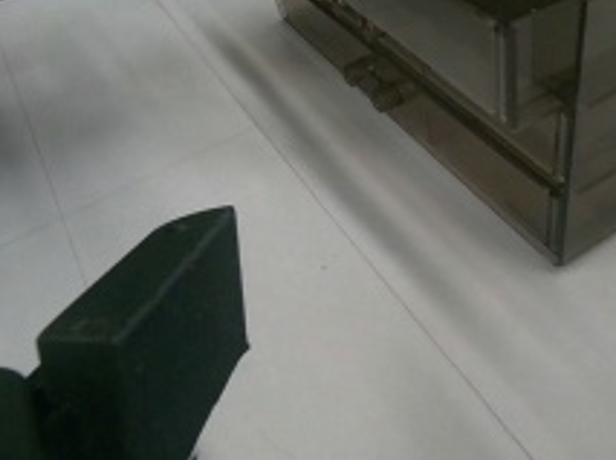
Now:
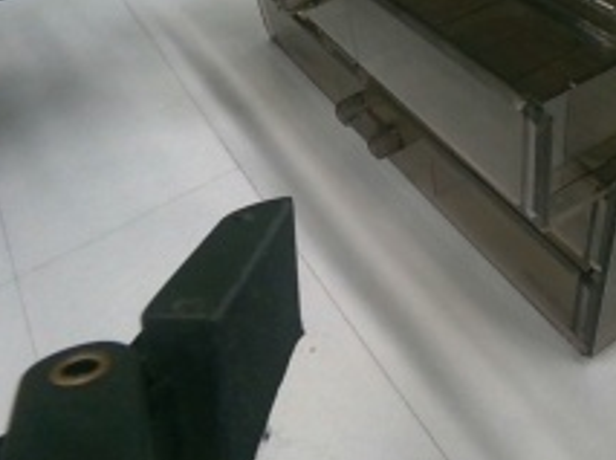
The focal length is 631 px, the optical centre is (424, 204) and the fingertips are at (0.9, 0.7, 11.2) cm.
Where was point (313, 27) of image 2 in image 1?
[324, 2]
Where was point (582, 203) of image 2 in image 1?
[547, 119]
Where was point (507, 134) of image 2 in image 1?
[485, 56]
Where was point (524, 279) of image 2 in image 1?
[507, 208]
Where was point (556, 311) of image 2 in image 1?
[533, 230]
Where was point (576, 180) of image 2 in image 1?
[541, 97]
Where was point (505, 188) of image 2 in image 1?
[484, 101]
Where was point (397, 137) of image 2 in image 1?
[397, 93]
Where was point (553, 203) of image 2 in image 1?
[522, 113]
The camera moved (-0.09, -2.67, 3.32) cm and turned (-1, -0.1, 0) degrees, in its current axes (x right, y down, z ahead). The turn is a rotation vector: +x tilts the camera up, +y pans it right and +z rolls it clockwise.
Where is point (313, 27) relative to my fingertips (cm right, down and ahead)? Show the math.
In image 1: (324, 2)
Lens distortion: small
With the camera's turn undone = (324, 2) rotated by (1, 0.1, 0) degrees = (325, -10)
Shift in y = -10 − 27 = -37 px
Pixels from centre = -10 − 204 = -214 px
Depth = (focal length × move down − pixels from centre × move ahead) ÷ shift = (631 × (-2.67) − (-214) × 3.32) ÷ (-37) = (-1684.77 − (-710.48)) ÷ (-37) = -974.29 ÷ (-37) = 26.3 cm
Right of the camera = (x − centre x) × depth ÷ focal length = (313 − 424) × 26.3 ÷ 631 = -4.6 cm
Down from the camera = (y − centre y) × depth ÷ focal length = (27 − 204) × 26.3 ÷ 631 = -7.4 cm
From the fingertips = (right, down, depth) − fingertips = (-4.6, -7.4, 26.3) − (0.9, 0.7, 11.2) = (-5.5, -8.1, 15.1) cm
Between the fingers? no
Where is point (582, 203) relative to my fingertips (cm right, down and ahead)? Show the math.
In image 1: (547, 119)
Lens distortion: small
With the camera's turn undone = (547, 119) rotated by (1, 0.1, 0) degrees = (548, 108)
Shift in y = 108 − 203 = -95 px
Pixels from centre = 108 − 204 = -96 px
Depth = (focal length × move down − pixels from centre × move ahead) ÷ shift = (631 × (-2.67) − (-96) × 3.32) ÷ (-95) = (-1684.77 − (-318.72)) ÷ (-95) = -1366.05 ÷ (-95) = 14.4 cm
Right of the camera = (x − centre x) × depth ÷ focal length = (582 − 424) × 14.4 ÷ 631 = 3.6 cm
Down from the camera = (y − centre y) × depth ÷ focal length = (203 − 204) × 14.4 ÷ 631 = 0.0 cm
From the fingertips = (right, down, depth) − fingertips = (3.6, 0.0, 14.4) − (0.9, 0.7, 11.2) = (2.7, -0.7, 3.2) cm
Between the fingers? no
